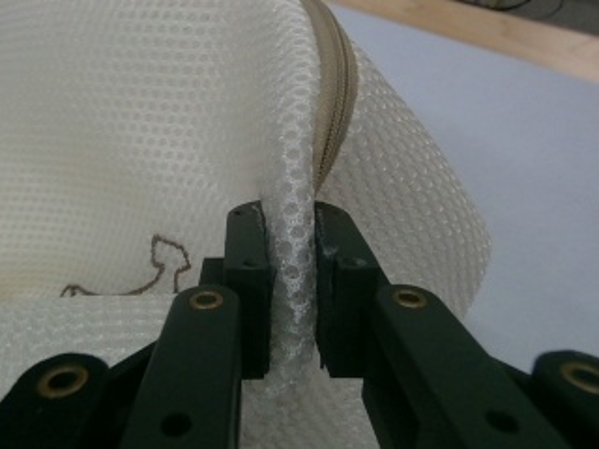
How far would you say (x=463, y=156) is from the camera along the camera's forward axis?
233mm

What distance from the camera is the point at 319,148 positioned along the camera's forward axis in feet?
0.342

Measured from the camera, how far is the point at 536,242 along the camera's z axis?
0.207 metres

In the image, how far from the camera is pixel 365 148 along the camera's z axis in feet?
0.371

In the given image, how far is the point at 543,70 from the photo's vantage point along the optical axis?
261 millimetres

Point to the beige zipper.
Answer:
(337, 85)

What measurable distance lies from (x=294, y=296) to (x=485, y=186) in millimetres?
170

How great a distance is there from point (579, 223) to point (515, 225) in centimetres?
2.9

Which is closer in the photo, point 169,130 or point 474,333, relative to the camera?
point 169,130

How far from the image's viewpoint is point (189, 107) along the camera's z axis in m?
0.139

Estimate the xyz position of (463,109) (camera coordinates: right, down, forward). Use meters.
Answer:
(0.096, -0.068, 0.249)

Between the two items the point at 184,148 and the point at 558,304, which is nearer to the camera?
the point at 184,148

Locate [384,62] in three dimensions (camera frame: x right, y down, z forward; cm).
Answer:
(5.5, -10.6, 27.2)

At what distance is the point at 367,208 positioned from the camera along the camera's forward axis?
0.118 m

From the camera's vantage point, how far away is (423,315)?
67 millimetres

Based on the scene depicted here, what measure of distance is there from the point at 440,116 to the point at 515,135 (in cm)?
4.1

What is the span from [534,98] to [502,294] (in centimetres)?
12.8

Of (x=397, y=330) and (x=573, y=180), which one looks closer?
(x=397, y=330)
